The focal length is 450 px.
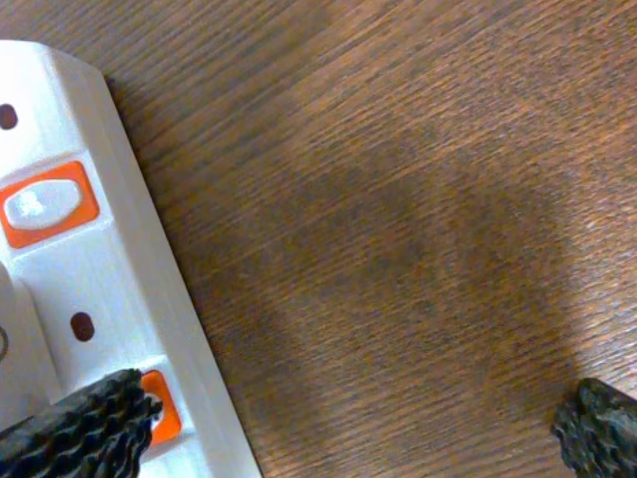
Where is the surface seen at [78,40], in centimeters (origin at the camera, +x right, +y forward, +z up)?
(-7.4, 14.4, 6.2)

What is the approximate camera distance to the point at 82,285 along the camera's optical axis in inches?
4.33

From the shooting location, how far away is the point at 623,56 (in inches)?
3.67

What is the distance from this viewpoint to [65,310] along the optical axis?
0.357 feet

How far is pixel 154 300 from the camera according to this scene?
11.2cm

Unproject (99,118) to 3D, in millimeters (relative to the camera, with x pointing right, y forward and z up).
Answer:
(-59, 125, 33)

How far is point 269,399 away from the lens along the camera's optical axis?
120 millimetres

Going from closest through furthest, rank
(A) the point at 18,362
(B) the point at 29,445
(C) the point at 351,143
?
(B) the point at 29,445
(A) the point at 18,362
(C) the point at 351,143

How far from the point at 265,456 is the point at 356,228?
6.6 centimetres

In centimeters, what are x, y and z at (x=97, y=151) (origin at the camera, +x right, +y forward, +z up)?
(-5.6, 12.0, 2.3)

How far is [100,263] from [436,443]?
9.2 cm

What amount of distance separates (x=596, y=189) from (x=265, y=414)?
0.10 meters

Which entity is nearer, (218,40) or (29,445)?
(29,445)

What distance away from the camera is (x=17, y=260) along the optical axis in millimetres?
113

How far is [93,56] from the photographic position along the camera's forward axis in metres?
0.14

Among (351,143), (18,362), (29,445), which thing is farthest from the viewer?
(351,143)

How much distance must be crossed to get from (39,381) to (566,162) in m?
0.12

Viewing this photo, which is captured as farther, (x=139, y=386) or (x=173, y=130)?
(x=173, y=130)

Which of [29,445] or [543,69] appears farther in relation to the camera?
[543,69]

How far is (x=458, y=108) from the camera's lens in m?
0.11

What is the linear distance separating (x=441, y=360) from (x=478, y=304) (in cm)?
1.6

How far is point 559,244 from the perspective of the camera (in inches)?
3.85

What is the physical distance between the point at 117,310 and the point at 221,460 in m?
0.04
